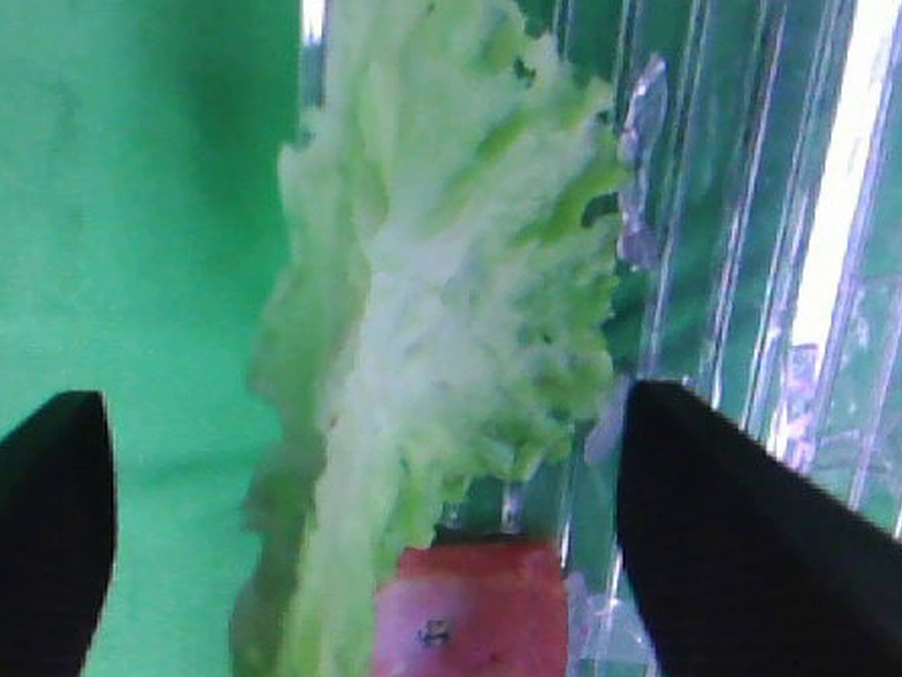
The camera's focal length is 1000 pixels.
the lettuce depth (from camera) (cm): 17.3
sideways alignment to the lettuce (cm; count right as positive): 1.3
